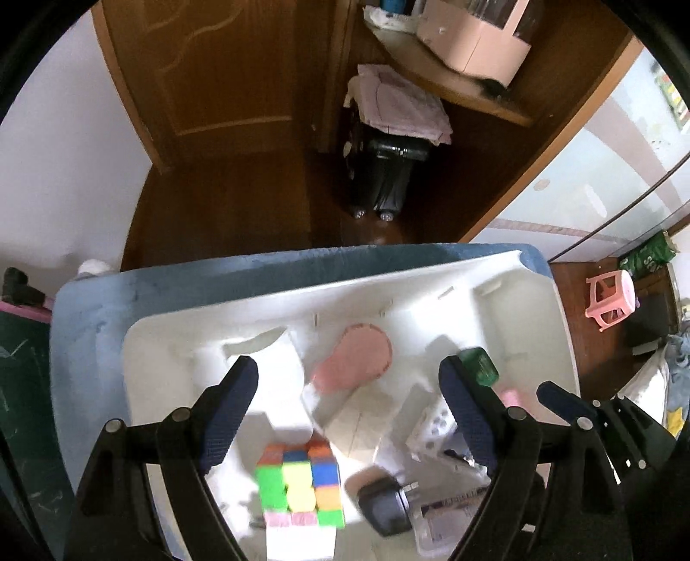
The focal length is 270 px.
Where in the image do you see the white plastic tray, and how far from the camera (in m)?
(181, 319), 0.133 m

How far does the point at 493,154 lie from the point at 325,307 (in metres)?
0.614

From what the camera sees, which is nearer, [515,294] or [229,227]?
[515,294]

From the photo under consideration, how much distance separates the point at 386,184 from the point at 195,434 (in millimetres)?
900

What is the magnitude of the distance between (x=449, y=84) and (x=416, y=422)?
0.518 meters

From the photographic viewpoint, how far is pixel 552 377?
0.169 metres

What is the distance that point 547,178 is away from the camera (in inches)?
18.93

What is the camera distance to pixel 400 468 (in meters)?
0.188

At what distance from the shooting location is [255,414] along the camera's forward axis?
18.9 centimetres

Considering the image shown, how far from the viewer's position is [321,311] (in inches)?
7.33

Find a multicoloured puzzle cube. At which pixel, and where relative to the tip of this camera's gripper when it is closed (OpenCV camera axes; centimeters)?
[302,483], offset (-2.7, 8.8, 0.1)

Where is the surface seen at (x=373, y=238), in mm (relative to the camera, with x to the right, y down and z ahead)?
(105, -193, 1015)

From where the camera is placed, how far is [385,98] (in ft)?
2.010

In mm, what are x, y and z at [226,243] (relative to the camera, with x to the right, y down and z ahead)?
(-448, -169, 914)

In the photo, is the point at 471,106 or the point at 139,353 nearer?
the point at 139,353

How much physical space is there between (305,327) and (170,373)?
11.4 centimetres

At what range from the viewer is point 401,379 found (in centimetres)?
21.4

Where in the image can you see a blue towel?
(86,319)

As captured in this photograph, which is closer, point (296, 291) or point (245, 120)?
point (296, 291)

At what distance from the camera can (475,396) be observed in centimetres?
7.9

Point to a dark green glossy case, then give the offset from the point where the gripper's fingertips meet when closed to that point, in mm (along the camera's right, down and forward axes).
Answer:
[479, 367], offset (106, 28, 55)
